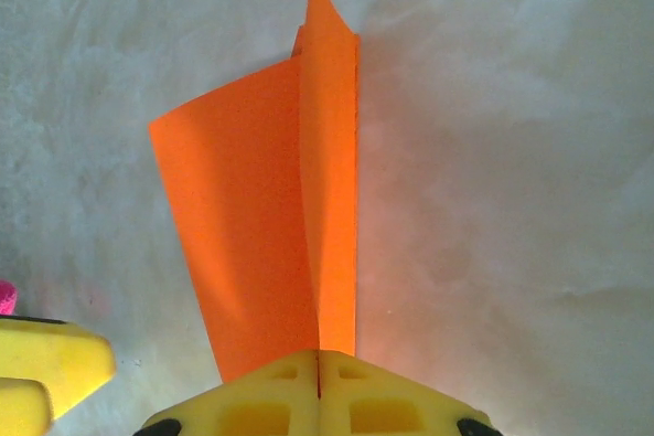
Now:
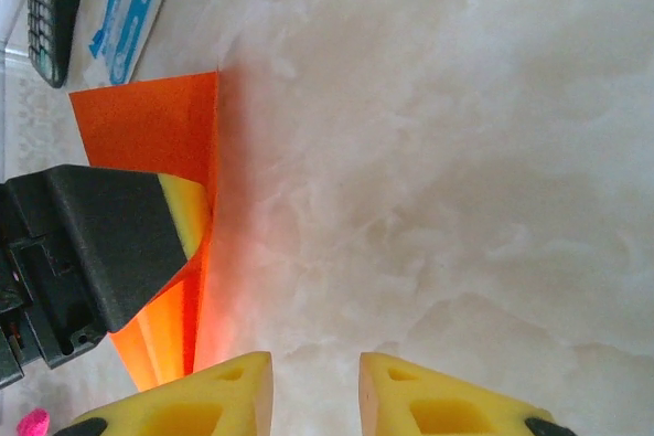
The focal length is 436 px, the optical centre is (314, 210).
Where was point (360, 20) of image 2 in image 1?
out of view
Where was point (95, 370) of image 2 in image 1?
[90, 247]
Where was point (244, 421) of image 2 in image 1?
on the gripper
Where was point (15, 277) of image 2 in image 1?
out of view
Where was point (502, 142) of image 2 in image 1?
out of view
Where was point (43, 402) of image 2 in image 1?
[3, 268]
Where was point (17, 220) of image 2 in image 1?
out of view
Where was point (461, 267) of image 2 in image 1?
out of view
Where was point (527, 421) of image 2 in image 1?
on the gripper
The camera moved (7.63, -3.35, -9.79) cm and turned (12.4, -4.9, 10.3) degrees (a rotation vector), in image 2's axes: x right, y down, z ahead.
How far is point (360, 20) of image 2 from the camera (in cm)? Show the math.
Same point in image 1: out of view, so can't triangulate
Depth ≈ 16.0 cm
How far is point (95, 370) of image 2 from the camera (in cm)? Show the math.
Same point in image 1: (90, 247)
Lens distortion: small
Without the rotation = (90, 247) rotated by (-12.4, 4.9, -10.3) degrees = (144, 379)
Shift in x = 144 − 95 = 49 px
Pixels from centre = 144 − 314 = -170 px
Depth = (focal length × move right − pixels from centre × move ahead) / shift = (436 × 7.63 − (-170) × (-9.79)) / 49 = (3326.68 − 1664.3) / 49 = 1662.38 / 49 = 33.9 cm
